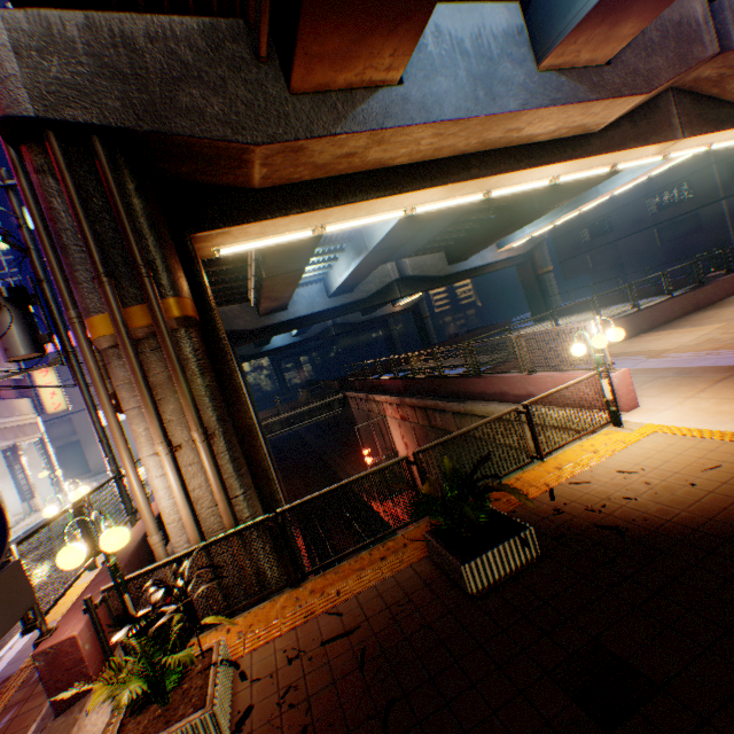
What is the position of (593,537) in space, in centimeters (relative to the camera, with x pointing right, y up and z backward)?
(288, -217, -467)

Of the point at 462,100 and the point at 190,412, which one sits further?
the point at 462,100

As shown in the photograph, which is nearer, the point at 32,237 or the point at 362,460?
the point at 32,237

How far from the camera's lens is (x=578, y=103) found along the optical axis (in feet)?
26.5

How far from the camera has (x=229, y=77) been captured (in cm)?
586

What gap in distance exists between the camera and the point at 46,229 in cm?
595

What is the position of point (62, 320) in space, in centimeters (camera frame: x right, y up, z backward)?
(-742, 113, -895)

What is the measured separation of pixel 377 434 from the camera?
86.1 ft

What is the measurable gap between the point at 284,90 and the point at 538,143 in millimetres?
6824

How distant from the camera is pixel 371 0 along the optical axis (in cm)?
500

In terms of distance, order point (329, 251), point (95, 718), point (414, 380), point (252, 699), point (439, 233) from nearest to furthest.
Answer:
point (252, 699)
point (95, 718)
point (414, 380)
point (329, 251)
point (439, 233)

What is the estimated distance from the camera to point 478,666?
347cm

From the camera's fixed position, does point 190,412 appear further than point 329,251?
No

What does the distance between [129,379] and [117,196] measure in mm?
2784

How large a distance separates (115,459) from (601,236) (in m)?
47.8

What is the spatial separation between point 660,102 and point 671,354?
7565 mm

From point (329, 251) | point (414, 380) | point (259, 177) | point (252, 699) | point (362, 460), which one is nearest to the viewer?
point (252, 699)

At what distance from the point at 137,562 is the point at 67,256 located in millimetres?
5637

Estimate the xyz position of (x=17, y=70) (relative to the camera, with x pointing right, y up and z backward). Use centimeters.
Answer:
(-478, 405, -502)

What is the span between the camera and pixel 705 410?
7.09 meters

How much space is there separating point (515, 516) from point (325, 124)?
717cm

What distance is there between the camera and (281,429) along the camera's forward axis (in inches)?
1257

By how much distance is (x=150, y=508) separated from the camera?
6.26 metres
